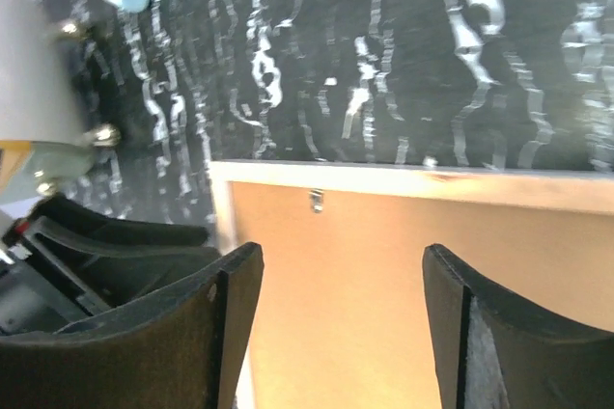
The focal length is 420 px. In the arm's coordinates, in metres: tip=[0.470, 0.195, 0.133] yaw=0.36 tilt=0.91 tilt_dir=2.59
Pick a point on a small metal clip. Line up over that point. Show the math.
Small metal clip: pixel (317, 194)
Spot straight below the gripper: (463, 204)
Error right in the image ≈ -0.109 m
Error up in the image ≈ -0.006 m (measured parallel to the ground, though from here the point appears above the landing spot)
Image right, in the arm's axes = (cos(yaw), sin(yaw)) = (cos(0.36), sin(0.36)) = (0.936, 0.352)
Image up, in the arm's axes = (-sin(yaw), cos(yaw)) = (-0.352, 0.936)
Move = error right × image right + error up × image up = -0.109 × (0.936, 0.352) + (-0.006) × (-0.352, 0.936) = (-0.100, -0.044) m
Goal = tip + move = (0.470, 0.195) + (-0.100, -0.044) = (0.370, 0.151) m
Distance to move = √((-0.100)² + (-0.044)²) = 0.109 m
Lined up before moving (within 0.02 m)? 0.109 ≥ 0.02, so no
